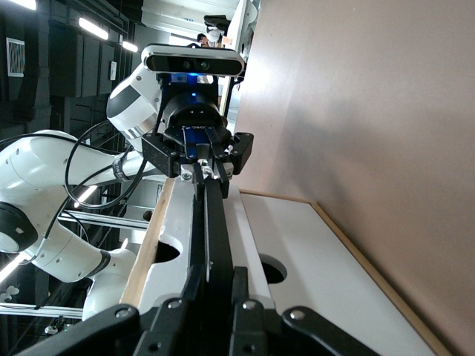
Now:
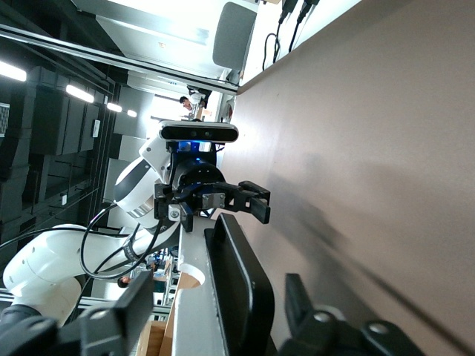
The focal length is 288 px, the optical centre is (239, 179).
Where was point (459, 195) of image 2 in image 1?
out of view
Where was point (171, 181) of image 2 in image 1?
moved
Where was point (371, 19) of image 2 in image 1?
out of view
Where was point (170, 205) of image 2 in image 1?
moved
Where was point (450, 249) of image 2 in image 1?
out of view
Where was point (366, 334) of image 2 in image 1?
on the gripper
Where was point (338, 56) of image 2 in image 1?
out of view
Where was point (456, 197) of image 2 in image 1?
out of view
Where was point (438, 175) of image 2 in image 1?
out of view
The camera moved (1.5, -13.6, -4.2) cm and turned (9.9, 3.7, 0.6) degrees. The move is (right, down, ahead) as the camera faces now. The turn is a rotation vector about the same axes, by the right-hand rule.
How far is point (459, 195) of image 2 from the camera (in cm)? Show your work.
Same point in image 1: out of view, so can't triangulate
Estimated depth ≈ 20.5 cm
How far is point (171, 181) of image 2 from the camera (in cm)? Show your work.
Same point in image 1: it moved, so can't triangulate
Estimated depth ≈ 36.6 cm
